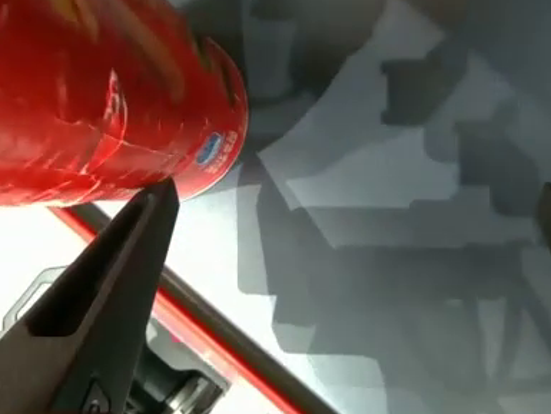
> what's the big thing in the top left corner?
a red cylindrical can
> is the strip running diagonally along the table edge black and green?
No, the strip is black and red.
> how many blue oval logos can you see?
just one
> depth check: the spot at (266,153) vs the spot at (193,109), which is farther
The spot at (266,153)
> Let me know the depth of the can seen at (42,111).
7.9 centimeters
